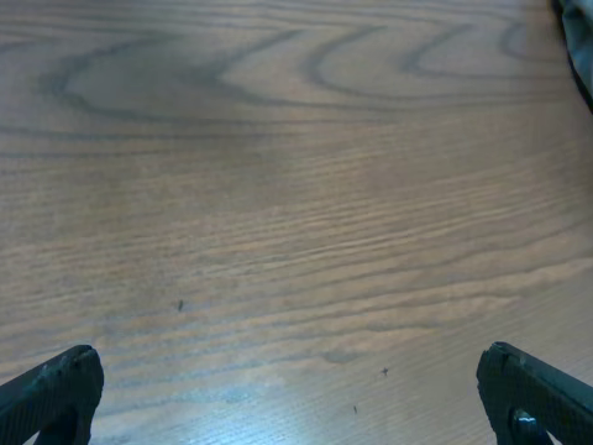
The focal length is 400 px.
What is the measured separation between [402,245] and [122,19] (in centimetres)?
29.4

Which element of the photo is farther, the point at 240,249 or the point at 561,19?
the point at 561,19

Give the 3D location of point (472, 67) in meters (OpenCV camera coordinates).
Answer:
(0.185, -0.163, 0.422)

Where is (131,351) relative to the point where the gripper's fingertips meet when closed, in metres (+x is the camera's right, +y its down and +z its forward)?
(-0.110, 0.054, 0.175)

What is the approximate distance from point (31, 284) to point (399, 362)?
0.280 meters

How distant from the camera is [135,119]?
0.983ft

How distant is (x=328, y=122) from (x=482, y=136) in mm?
170

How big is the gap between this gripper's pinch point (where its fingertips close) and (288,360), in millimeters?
220

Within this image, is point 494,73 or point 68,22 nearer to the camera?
point 68,22

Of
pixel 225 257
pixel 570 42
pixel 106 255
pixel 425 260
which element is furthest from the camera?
pixel 570 42

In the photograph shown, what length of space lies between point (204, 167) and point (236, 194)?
0.106 ft

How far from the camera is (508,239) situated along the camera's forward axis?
0.393 metres

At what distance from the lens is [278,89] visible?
343 mm

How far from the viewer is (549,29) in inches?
18.64

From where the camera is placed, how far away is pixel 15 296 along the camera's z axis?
0.255 metres

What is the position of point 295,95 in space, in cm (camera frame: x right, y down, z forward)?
(-0.1, -11.0, 34.8)

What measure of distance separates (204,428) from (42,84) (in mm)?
269

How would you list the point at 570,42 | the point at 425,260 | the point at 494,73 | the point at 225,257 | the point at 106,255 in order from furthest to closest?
the point at 570,42 > the point at 494,73 > the point at 425,260 > the point at 225,257 > the point at 106,255

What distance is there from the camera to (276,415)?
11.55 inches

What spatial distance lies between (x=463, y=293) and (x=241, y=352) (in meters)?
0.208

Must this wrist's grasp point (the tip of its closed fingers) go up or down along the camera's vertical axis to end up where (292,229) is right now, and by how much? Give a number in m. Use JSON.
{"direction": "up", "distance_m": 0.028}

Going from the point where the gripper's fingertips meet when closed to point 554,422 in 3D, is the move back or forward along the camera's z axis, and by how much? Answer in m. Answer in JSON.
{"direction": "back", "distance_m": 0.024}

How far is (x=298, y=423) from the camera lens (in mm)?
297

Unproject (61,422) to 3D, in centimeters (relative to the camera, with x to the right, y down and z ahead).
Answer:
(-4.8, 4.1, 8.1)

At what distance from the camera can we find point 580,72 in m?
0.463

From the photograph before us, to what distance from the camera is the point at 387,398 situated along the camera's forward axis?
0.323m

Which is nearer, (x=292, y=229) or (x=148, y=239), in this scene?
(x=148, y=239)
